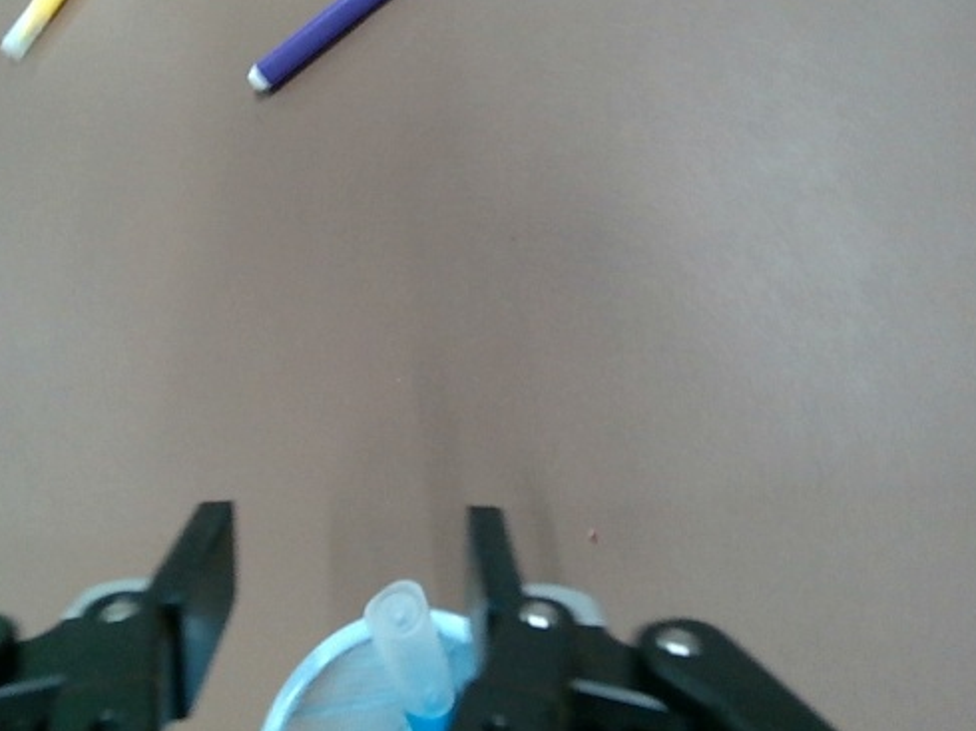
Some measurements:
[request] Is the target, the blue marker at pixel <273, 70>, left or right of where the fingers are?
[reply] left
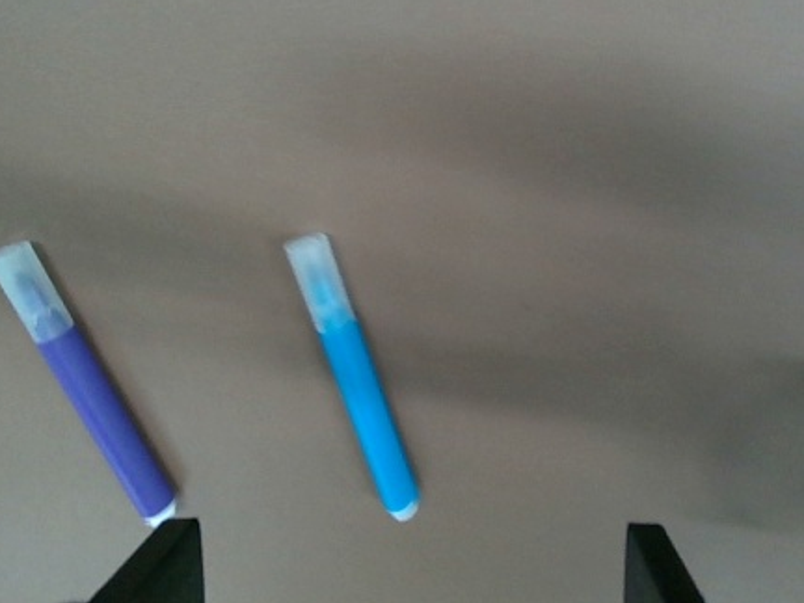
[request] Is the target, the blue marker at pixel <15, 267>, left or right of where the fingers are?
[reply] left
